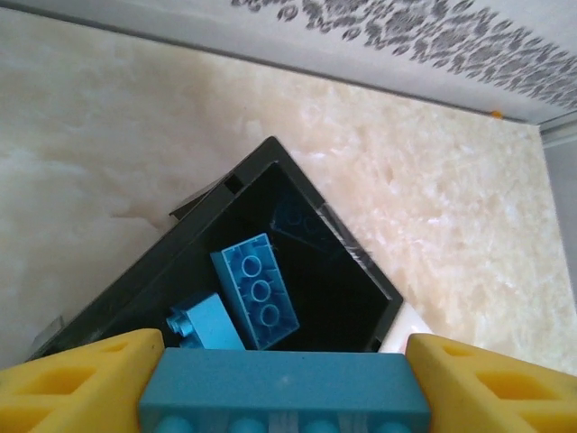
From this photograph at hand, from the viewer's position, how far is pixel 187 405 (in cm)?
7.2

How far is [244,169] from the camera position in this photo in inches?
6.28

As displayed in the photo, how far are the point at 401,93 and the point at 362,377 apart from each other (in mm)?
360

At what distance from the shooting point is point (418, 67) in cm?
33.5

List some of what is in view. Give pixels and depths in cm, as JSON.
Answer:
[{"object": "blue lego", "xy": [270, 379], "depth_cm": 7.8}, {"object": "black container", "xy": [180, 248], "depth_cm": 14.0}]

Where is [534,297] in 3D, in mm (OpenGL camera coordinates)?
(326, -101, -455)

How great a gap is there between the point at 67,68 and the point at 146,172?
71 millimetres

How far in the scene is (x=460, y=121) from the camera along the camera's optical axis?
0.42m

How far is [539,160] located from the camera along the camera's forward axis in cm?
53.2

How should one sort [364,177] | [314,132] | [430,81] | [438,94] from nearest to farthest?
[314,132] < [364,177] < [430,81] < [438,94]

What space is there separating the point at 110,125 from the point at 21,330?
0.12 metres

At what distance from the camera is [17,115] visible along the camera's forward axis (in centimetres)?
18.1

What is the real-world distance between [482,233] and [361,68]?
0.785 ft

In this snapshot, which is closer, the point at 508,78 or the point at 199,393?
the point at 199,393

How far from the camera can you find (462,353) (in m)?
0.08

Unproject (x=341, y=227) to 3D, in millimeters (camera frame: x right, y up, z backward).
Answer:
(31, -4, -185)

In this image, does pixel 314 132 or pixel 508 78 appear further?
pixel 508 78

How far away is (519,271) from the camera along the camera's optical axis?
1.458 feet
